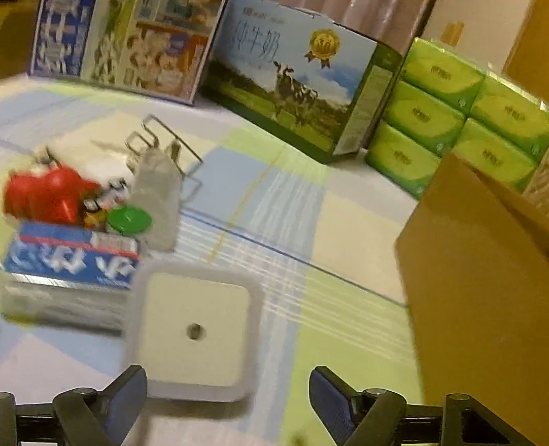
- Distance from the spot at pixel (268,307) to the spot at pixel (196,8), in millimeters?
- About 440mm.
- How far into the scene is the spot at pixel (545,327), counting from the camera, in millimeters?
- 152mm from the camera.
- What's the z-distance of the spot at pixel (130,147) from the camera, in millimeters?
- Approximately 368mm.
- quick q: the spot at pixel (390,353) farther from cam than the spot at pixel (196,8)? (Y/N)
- N
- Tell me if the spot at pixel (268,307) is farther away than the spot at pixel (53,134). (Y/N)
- N
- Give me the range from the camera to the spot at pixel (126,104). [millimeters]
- 486mm from the camera.
